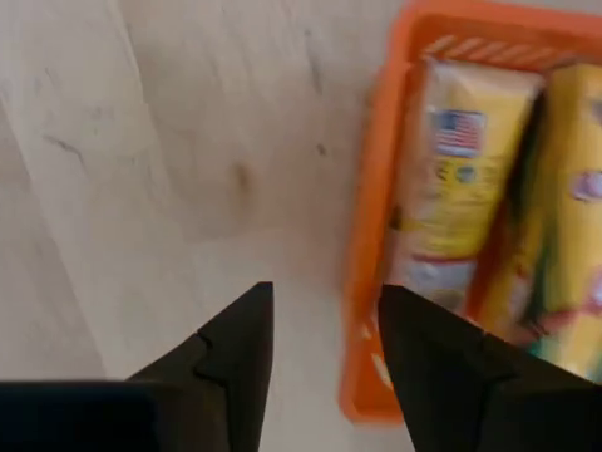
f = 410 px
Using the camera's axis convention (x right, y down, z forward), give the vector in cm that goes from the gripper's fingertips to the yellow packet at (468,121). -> [4.0, -4.8, 0.2]
